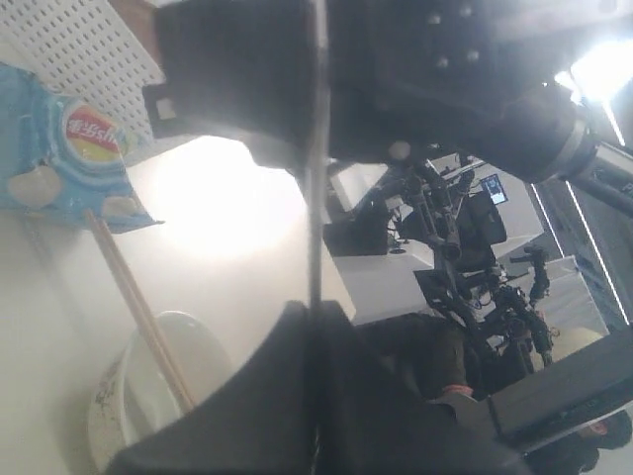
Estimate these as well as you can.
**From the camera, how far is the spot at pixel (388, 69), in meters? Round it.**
0.16 m

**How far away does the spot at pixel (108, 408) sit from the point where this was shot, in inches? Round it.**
11 in

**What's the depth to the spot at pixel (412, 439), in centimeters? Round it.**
6 cm

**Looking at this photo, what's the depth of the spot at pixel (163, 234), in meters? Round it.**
0.48 m

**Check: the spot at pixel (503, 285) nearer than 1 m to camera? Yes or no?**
no

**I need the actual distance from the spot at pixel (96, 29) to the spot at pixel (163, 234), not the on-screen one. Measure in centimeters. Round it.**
19 cm

